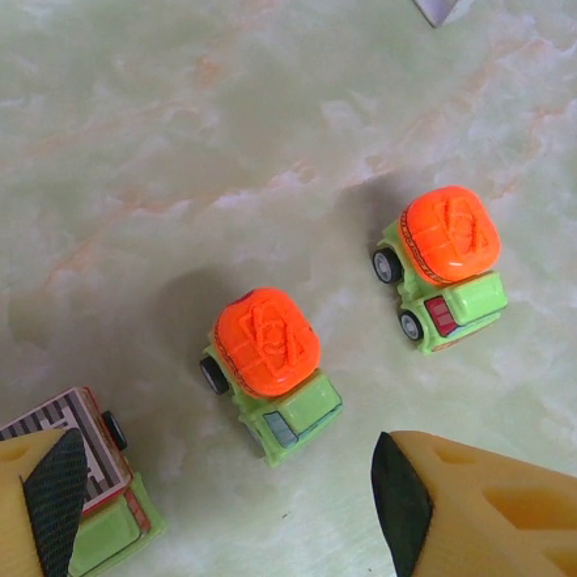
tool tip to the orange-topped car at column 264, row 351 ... 1.9 inches
